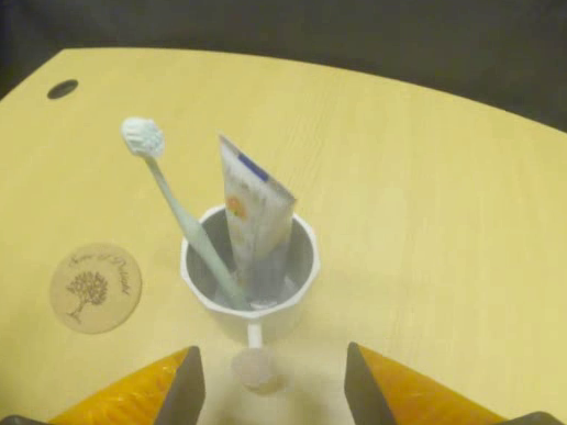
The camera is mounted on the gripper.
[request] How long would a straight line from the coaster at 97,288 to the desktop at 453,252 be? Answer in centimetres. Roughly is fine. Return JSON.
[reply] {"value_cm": 32}
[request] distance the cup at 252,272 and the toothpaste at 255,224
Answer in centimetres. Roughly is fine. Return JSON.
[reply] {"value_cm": 5}
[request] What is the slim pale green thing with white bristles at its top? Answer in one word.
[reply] Toothbrush
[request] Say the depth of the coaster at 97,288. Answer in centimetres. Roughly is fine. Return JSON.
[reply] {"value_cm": 27}
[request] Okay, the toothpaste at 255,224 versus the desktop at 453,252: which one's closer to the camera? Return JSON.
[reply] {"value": "toothpaste"}
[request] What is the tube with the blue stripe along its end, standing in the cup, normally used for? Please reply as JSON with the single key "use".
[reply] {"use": "cleaning teeth"}
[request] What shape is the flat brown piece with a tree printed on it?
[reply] It is round, like a flat disc.
